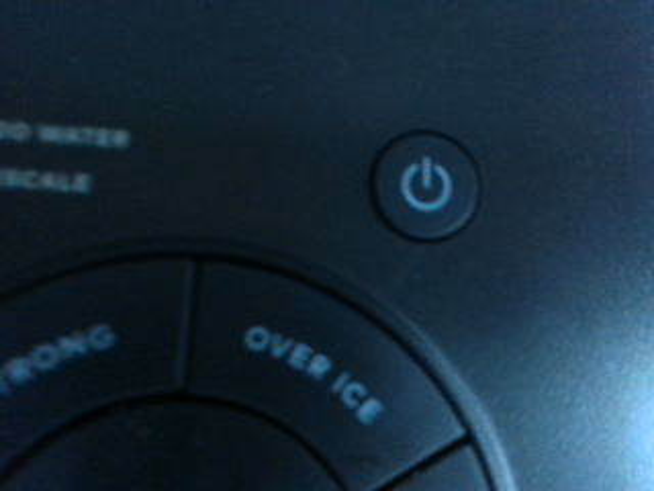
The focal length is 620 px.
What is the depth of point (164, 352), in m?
0.060
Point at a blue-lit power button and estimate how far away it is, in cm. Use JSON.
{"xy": [426, 179], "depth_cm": 6.8}
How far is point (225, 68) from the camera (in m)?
0.067
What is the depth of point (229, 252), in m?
0.063
